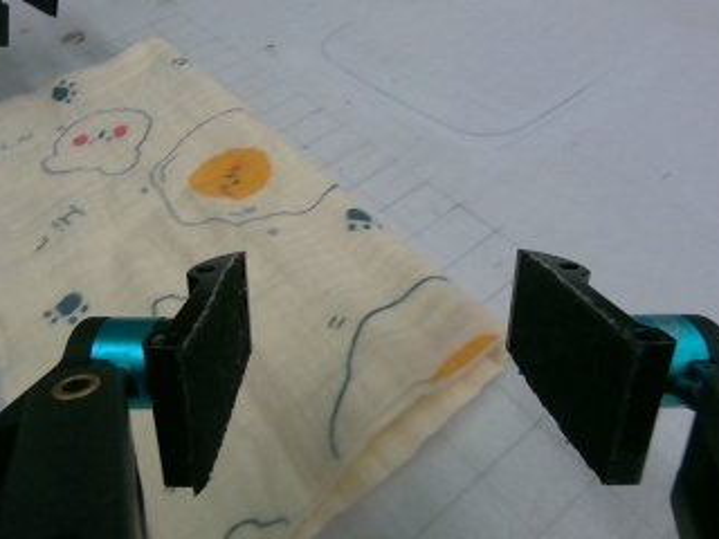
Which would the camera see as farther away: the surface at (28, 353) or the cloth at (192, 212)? The cloth at (192, 212) sits farther back.
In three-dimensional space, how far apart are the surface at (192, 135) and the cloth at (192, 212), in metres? My estimate is 0.049 metres.
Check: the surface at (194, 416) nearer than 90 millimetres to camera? Yes.
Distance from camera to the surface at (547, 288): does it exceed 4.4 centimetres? Yes.
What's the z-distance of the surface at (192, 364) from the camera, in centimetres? Estimated at 6.9 centimetres.
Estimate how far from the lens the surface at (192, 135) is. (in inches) The surface at (192, 135) sits about 9.0 inches away.
